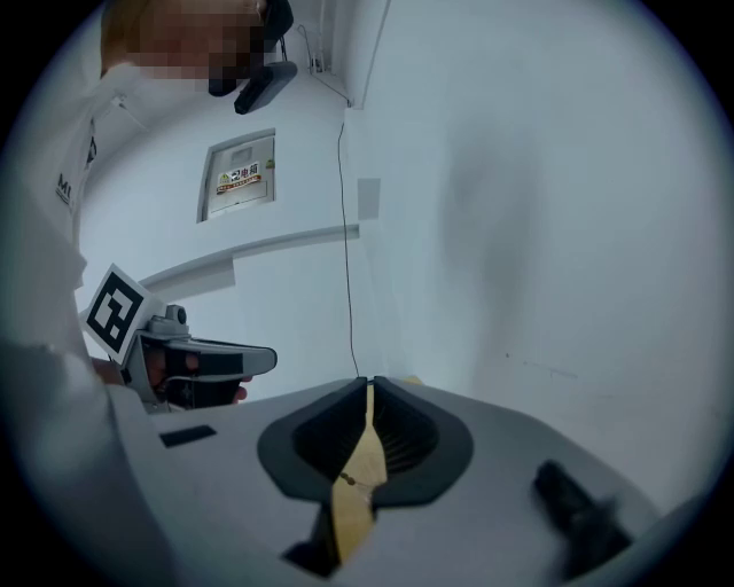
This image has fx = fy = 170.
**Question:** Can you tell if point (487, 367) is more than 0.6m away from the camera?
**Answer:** No

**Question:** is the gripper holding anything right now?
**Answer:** yeah, there's a flat, yellowish, wood-looking piece between its dark jaws.

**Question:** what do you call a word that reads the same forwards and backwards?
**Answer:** it's called a palindrome.

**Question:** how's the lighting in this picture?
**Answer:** a bit dim and cool-toned

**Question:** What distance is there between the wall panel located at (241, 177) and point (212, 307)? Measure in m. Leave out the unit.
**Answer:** 0.794

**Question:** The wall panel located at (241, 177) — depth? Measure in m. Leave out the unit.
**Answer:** 0.774

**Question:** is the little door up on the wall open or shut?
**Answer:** it looks shut.

